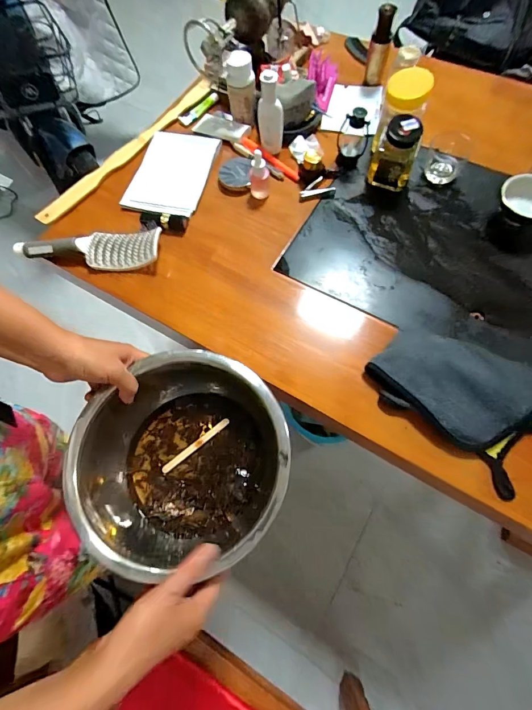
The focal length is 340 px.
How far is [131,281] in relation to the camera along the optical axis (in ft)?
1.82

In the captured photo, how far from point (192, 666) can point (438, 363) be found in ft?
2.19

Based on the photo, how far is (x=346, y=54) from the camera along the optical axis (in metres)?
0.74

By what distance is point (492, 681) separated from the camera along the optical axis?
92.0cm

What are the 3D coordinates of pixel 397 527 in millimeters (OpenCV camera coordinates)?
(381, 502, 987)

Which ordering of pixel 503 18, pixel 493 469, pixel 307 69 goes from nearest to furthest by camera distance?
pixel 493 469 → pixel 307 69 → pixel 503 18

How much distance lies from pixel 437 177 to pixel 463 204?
6.9 centimetres

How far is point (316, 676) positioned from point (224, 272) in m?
1.03

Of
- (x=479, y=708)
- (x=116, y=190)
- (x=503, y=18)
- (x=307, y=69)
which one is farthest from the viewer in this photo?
(x=503, y=18)

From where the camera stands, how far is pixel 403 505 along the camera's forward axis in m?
0.98

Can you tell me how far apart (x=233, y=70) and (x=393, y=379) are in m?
0.60

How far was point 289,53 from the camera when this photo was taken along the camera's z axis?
0.71 m

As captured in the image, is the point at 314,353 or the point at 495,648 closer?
the point at 314,353

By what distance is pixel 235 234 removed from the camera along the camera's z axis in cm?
58.5

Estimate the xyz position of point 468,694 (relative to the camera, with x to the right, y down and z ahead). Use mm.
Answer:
(549, 919, 920)

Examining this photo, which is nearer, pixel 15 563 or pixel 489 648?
pixel 15 563

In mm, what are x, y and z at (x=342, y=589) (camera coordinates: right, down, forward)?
(223, 682, 990)

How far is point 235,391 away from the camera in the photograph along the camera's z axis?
0.46 m

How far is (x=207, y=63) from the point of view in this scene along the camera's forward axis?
613 millimetres

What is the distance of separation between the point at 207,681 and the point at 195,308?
639 mm

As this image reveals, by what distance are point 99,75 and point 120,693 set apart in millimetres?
1873

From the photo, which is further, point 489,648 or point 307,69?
point 489,648

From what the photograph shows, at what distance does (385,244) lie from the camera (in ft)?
1.87
